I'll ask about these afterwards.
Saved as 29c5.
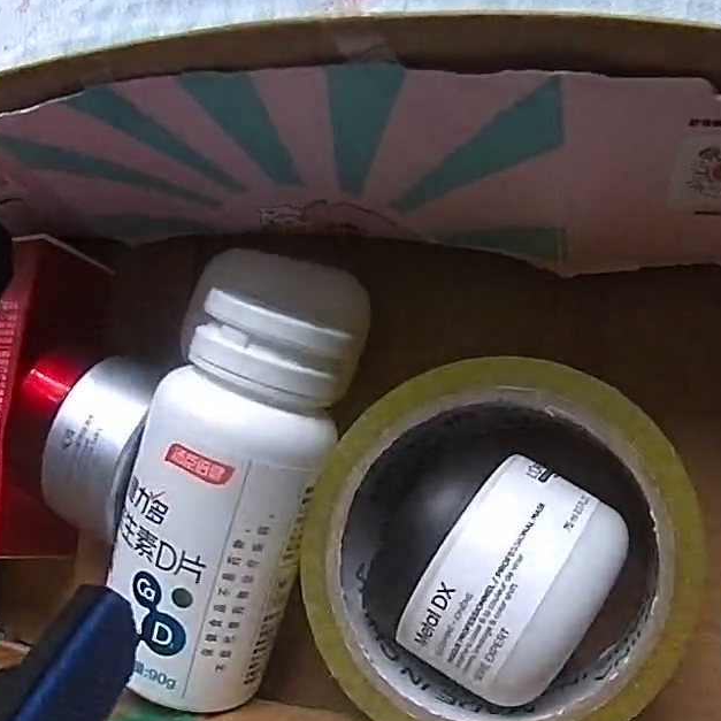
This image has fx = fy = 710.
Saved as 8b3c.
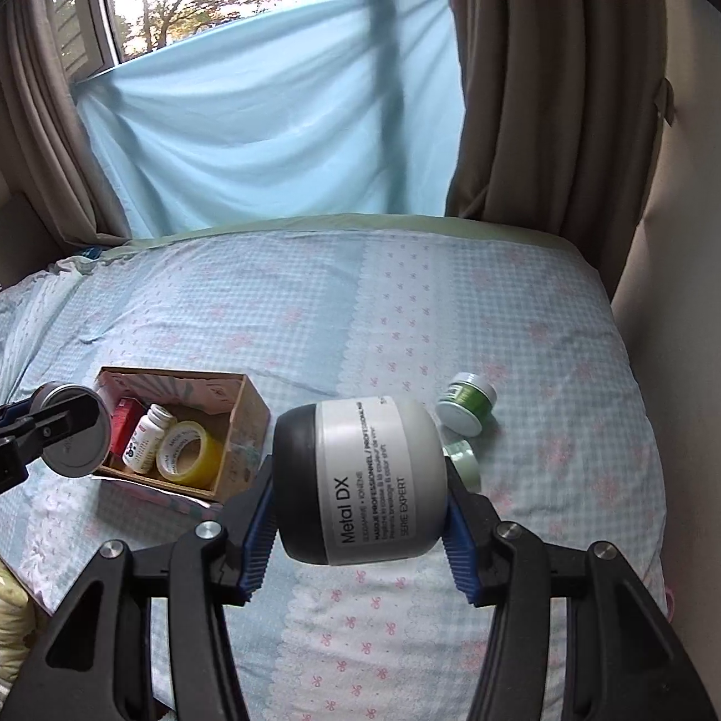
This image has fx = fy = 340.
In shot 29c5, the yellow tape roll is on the right.
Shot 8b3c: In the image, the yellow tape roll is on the left.
